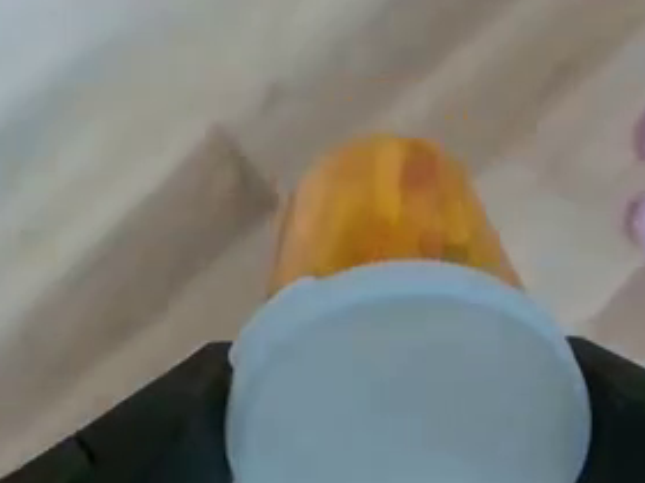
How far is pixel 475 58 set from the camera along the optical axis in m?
0.30

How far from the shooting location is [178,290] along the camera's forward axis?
274mm

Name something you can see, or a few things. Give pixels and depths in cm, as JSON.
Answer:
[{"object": "white cap", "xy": [408, 410], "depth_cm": 9.0}]

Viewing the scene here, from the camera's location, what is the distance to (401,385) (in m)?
0.09

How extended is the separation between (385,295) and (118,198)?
0.19m

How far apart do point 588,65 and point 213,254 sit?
175mm

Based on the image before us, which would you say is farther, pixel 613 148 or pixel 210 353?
pixel 613 148

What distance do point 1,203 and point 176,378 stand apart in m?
0.18

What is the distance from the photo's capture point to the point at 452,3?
0.29 meters

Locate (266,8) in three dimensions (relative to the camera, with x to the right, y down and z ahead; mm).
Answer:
(-20, -84, 267)

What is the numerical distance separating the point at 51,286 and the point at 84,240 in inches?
0.77

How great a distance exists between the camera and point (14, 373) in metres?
0.26

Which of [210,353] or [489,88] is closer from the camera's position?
[210,353]

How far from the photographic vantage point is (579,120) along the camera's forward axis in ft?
1.04

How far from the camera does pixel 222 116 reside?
0.27 meters

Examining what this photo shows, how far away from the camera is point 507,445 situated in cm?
9.0

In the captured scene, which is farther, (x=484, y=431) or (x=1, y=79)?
(x=1, y=79)

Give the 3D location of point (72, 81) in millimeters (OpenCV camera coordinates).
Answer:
(-84, -54, 251)
